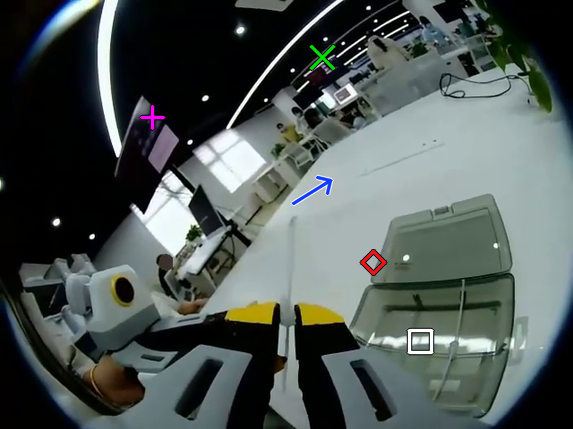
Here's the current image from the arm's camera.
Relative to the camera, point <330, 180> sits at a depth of 68.6 cm.
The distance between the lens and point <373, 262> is 26.3 cm.
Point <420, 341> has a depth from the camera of 12.4 cm.
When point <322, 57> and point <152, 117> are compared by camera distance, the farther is point <322, 57>.
